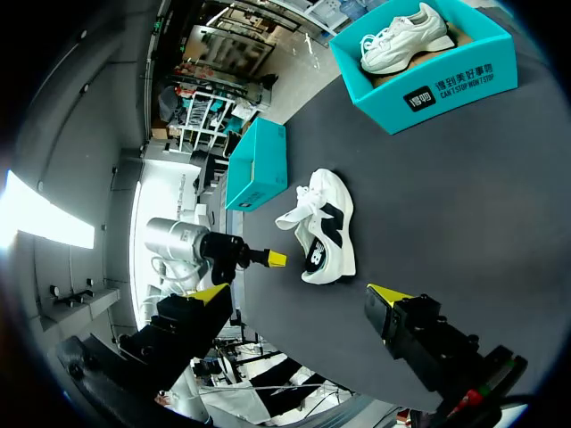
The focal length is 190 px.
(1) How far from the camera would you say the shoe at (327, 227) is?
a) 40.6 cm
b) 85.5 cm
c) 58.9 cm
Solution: a)
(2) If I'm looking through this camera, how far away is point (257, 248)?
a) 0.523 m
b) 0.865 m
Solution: b)
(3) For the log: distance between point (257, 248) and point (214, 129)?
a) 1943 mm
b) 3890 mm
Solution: b)
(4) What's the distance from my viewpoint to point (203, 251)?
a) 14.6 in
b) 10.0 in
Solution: a)
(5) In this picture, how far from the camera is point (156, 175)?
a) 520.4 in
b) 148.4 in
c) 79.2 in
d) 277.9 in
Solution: b)
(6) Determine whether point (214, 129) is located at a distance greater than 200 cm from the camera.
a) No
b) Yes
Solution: b)
